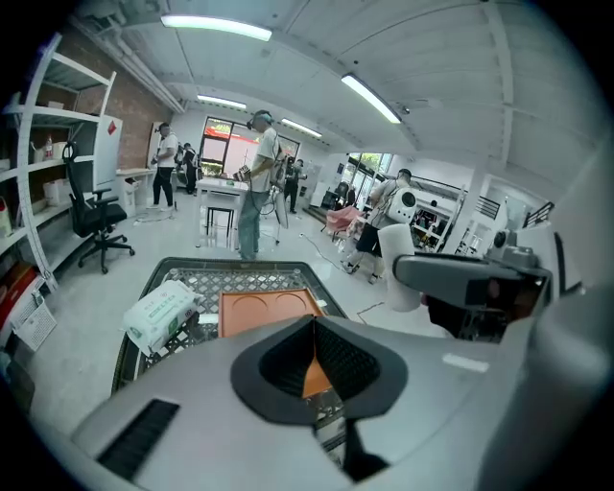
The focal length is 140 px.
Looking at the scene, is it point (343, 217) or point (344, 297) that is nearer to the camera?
point (344, 297)

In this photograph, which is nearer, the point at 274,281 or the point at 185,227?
the point at 274,281

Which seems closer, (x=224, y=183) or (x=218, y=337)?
(x=218, y=337)

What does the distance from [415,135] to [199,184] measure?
3.86 meters

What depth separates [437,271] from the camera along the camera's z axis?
8.4cm

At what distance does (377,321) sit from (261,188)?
183.2 cm

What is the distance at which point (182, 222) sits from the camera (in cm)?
199.0

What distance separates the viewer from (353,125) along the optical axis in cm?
289.6

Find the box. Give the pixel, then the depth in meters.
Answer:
[260,311], 0.309 meters

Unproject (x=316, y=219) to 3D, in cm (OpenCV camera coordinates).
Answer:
(22.8, -79.0, 468.0)

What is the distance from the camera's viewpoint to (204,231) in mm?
1951

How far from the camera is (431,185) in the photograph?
2078 mm

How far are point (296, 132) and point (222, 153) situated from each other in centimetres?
267.9

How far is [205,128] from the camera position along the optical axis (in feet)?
10.92

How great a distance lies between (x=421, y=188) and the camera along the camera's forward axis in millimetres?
2499

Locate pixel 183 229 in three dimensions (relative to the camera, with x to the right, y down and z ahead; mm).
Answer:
(-1918, -207, 1802)

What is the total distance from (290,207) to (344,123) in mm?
2819

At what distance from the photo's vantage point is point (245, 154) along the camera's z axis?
13.996ft
